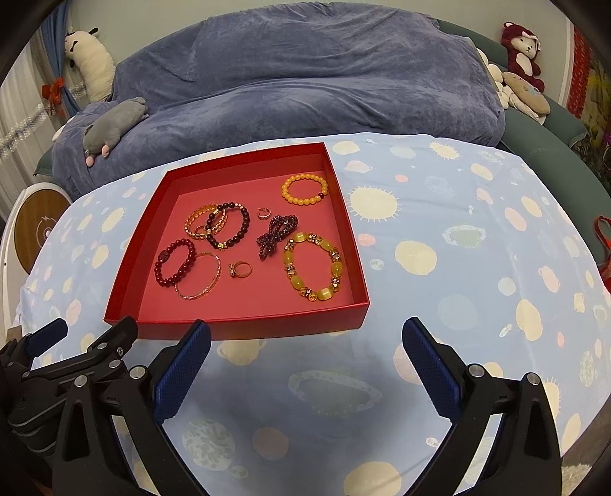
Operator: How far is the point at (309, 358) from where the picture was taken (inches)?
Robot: It's 7.2 inches away.
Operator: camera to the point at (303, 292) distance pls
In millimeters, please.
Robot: Roughly 215 millimeters from the viewpoint.
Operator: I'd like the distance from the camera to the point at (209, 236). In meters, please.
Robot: The camera is 0.266 meters from the point at (209, 236).
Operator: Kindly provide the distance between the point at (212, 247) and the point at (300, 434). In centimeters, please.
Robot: ~21.9 centimeters
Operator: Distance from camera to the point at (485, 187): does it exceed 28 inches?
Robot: no
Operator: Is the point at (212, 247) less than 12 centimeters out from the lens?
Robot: no
